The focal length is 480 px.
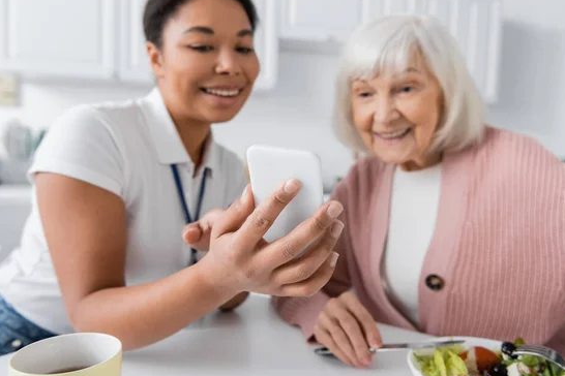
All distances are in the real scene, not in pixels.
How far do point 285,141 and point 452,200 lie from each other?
209 cm

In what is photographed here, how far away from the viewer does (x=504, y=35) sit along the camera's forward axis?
10.4ft

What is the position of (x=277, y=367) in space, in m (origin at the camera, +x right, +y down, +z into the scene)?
(-0.01, 0.26, 0.68)

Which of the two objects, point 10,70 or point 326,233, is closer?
point 326,233

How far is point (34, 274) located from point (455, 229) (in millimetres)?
837

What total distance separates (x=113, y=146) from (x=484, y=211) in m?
0.73

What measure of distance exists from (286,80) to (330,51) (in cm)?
32

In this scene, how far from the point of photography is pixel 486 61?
277 centimetres

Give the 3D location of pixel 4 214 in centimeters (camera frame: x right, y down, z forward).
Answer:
(-125, 12, 217)

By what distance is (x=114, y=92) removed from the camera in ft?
9.23

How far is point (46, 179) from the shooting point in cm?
78

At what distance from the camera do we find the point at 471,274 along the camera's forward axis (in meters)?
0.95

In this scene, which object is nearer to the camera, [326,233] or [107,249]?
[326,233]

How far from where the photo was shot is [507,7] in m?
3.15

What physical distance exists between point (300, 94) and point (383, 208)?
6.73 ft

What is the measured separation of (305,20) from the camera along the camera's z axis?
8.43 feet

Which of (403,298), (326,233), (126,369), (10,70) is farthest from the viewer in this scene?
(10,70)

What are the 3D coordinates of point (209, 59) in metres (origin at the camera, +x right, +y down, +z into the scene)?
(-0.14, -0.25, 0.93)

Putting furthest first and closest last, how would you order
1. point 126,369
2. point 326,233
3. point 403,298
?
1. point 403,298
2. point 126,369
3. point 326,233

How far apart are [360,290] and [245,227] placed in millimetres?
630

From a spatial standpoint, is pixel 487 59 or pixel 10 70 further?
pixel 487 59

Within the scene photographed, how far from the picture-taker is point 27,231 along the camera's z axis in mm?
978

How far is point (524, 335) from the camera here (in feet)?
3.19
